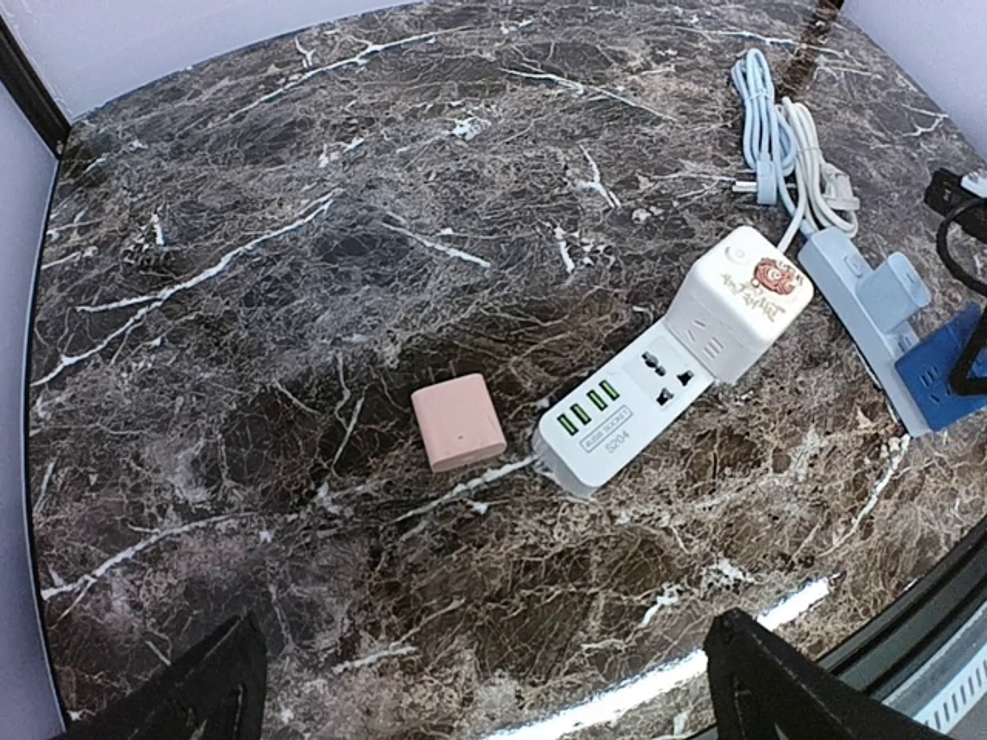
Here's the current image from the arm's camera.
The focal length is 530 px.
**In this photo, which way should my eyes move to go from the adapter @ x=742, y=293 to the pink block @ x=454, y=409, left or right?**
left

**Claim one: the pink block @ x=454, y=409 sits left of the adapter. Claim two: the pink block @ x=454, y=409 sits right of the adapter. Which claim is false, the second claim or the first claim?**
the second claim

